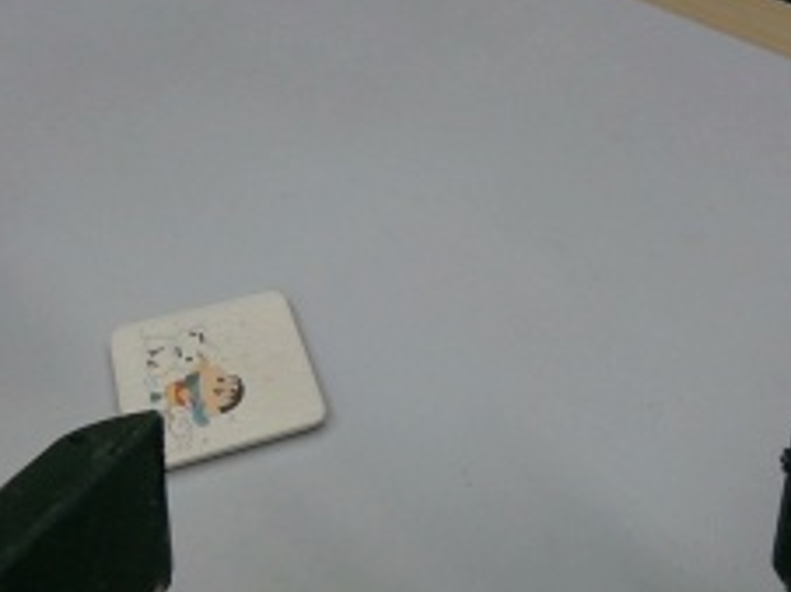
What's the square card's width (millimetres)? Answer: Around 58 millimetres
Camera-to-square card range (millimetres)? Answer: Around 232 millimetres
